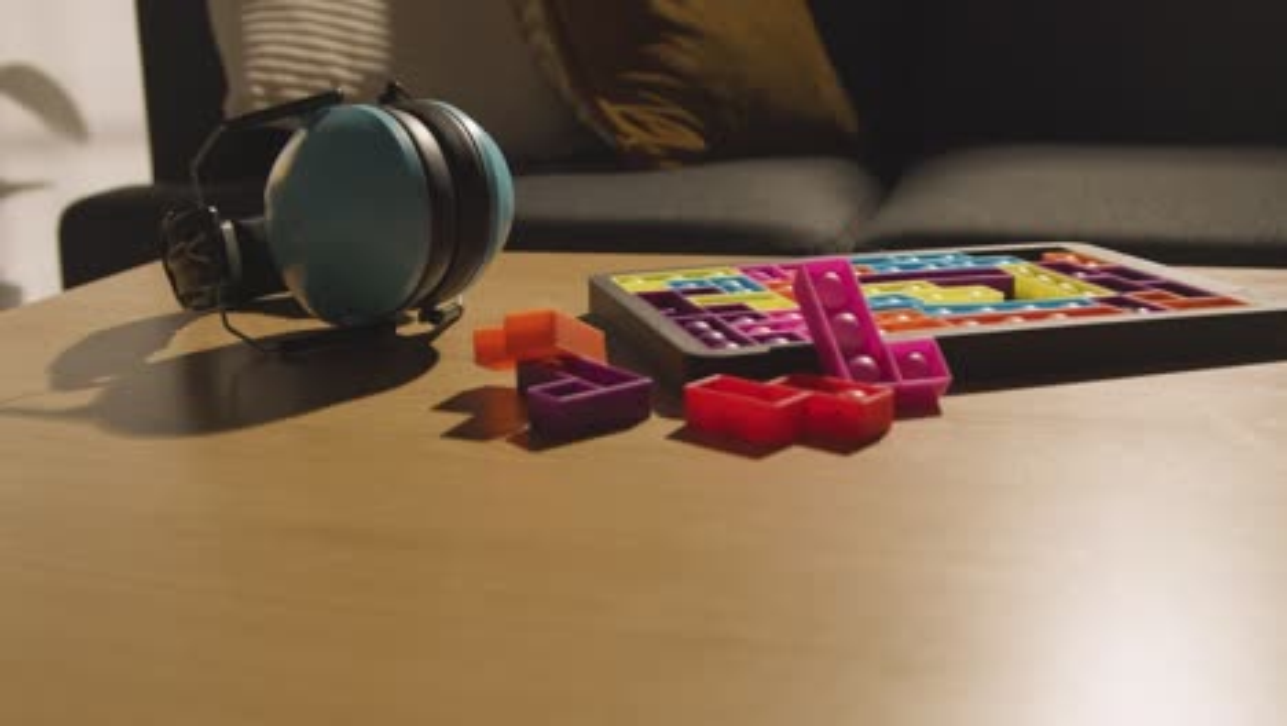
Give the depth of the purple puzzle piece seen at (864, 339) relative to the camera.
766 millimetres
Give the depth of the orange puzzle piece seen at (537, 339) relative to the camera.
810 millimetres
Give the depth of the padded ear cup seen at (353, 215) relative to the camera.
793 millimetres
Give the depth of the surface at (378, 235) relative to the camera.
794 millimetres
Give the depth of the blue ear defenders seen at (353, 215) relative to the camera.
793 millimetres
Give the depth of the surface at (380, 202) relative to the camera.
786 millimetres
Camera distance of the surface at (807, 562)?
615 millimetres
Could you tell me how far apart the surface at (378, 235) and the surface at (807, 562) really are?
262 millimetres
